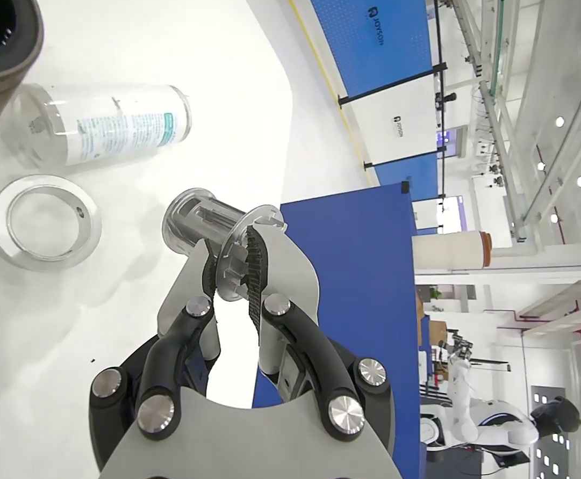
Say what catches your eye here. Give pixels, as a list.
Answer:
- bottle [108, 128]
- clear spool [193, 224]

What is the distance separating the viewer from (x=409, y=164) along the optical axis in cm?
433.2

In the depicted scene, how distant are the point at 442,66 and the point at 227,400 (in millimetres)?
3815

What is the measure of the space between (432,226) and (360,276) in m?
6.306

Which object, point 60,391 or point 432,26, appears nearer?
point 60,391

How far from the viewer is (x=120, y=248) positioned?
6.62 inches

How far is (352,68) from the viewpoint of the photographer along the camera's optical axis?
2916mm

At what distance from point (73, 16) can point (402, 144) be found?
4509 mm

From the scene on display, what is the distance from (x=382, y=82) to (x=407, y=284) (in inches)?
131.75

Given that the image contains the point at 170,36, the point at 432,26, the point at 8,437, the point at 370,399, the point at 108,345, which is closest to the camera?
the point at 370,399

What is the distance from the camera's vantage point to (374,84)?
122.42 inches

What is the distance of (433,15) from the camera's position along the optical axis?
7.960ft

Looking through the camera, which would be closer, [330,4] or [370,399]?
[370,399]

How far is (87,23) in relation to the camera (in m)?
0.156

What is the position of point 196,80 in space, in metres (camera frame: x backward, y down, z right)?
(-0.244, -0.156, -0.094)

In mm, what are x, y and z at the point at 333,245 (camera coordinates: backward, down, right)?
(-597, 15, 89)

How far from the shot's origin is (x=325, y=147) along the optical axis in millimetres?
2544

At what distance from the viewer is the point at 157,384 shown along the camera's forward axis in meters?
0.063
